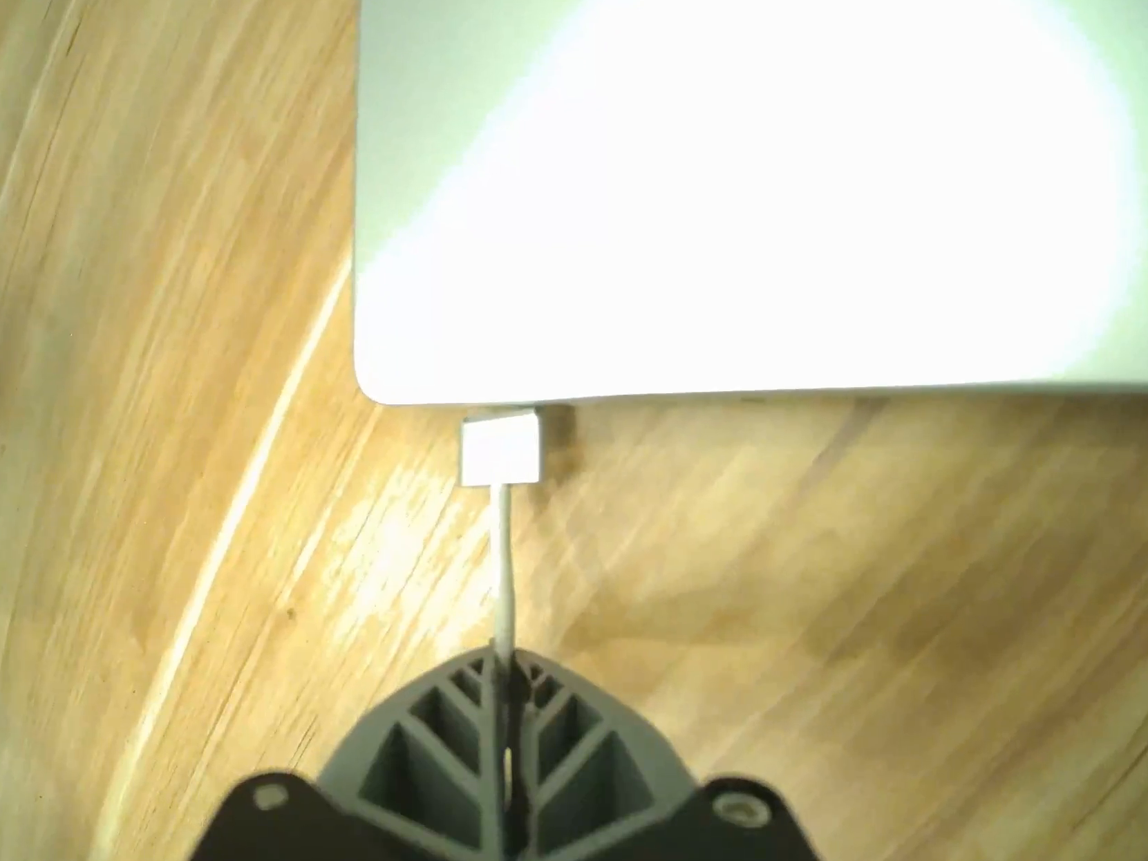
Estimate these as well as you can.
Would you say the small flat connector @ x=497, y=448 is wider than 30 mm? no
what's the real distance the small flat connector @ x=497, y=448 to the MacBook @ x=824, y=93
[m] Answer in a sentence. Taking depth into account, the small flat connector @ x=497, y=448 and the MacBook @ x=824, y=93 are 0.076 m apart.
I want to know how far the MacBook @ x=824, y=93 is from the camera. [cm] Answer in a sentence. Measured from the camera, the MacBook @ x=824, y=93 is 8.8 cm away.
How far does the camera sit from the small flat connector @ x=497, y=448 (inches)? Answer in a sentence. The small flat connector @ x=497, y=448 is at a depth of 4.8 in.
